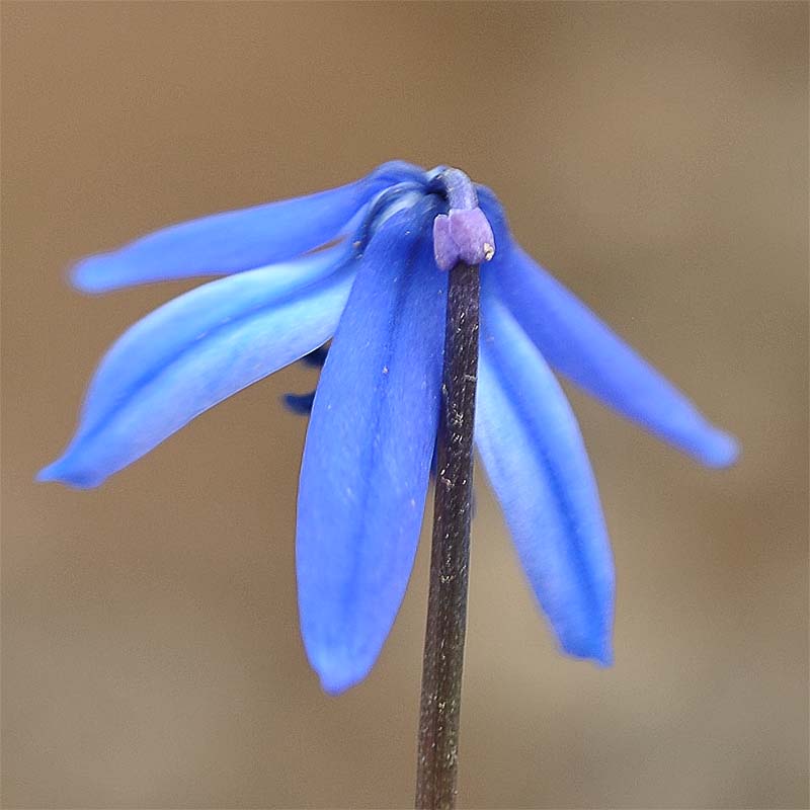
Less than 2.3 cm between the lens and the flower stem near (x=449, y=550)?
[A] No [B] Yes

A

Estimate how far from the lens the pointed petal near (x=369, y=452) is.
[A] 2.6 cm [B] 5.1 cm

B

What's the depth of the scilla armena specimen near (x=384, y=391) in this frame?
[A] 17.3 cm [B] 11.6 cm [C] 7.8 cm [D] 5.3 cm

D

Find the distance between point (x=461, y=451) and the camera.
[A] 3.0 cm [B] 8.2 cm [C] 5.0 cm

C

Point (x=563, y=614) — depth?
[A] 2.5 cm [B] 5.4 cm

B

